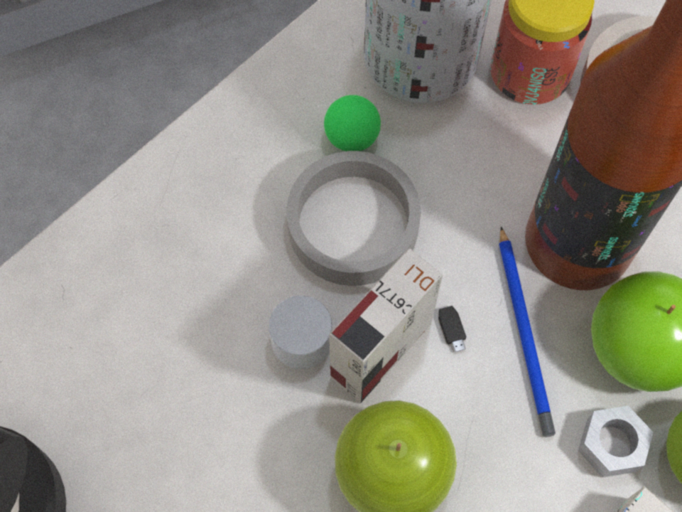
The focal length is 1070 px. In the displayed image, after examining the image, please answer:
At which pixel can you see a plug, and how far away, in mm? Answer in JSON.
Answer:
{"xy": [452, 328], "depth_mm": 712}

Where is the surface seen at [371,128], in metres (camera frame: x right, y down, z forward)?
(0.021, -0.089, 0.741)

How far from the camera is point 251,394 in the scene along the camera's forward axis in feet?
2.295

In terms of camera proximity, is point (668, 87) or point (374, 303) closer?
point (668, 87)

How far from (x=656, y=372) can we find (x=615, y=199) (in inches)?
4.71

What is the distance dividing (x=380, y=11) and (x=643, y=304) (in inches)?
9.99

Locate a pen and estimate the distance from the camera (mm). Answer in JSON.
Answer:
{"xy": [526, 336], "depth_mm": 707}

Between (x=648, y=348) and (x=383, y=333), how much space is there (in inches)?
6.46

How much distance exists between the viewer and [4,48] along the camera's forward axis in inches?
69.37

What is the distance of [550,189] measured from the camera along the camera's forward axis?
658 millimetres

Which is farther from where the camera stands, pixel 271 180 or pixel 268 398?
pixel 271 180

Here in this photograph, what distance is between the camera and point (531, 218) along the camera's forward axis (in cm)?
71.9

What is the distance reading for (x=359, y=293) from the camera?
72.8 cm

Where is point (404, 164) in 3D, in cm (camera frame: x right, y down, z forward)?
(4.6, -6.6, 76.6)

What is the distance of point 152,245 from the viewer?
29.18 inches

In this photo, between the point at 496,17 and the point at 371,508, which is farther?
the point at 496,17

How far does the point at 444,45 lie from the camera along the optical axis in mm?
714

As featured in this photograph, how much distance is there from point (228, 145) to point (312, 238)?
96mm

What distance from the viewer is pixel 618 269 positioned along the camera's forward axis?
70.3 centimetres
